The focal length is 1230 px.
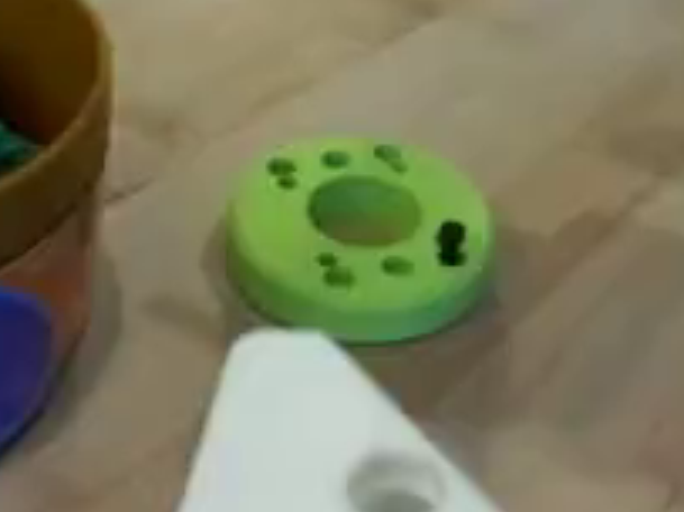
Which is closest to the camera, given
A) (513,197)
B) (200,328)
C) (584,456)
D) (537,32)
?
(584,456)

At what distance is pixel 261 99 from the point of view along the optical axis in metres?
0.490

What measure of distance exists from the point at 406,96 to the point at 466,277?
0.437ft

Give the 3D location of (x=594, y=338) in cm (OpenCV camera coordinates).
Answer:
(8.4, 2.8, 40.2)

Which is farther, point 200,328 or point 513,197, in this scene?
point 513,197

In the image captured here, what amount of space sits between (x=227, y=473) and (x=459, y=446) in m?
0.249

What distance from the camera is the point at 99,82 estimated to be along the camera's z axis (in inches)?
12.32

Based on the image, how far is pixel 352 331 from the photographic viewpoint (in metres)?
0.384

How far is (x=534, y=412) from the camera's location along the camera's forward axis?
37.6 cm

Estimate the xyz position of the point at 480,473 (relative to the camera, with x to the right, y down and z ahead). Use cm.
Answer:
(4.1, 6.3, 35.8)

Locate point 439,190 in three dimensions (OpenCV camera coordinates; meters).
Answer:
(0.034, -0.023, 0.424)

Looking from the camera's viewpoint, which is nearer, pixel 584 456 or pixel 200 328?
pixel 584 456

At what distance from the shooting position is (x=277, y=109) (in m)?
0.486

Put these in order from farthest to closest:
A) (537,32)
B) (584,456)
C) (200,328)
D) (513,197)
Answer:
(537,32)
(513,197)
(200,328)
(584,456)

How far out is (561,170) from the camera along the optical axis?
47.3 centimetres

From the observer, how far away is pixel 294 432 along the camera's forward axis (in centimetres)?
12.5

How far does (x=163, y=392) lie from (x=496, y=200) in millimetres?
149

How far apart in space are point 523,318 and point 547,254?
3.6 cm

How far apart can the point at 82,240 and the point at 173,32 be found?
212mm

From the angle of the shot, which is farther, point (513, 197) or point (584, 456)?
point (513, 197)

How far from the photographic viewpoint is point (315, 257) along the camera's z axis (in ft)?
1.292

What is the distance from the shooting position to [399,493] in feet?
0.395

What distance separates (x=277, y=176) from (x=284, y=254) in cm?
4.1
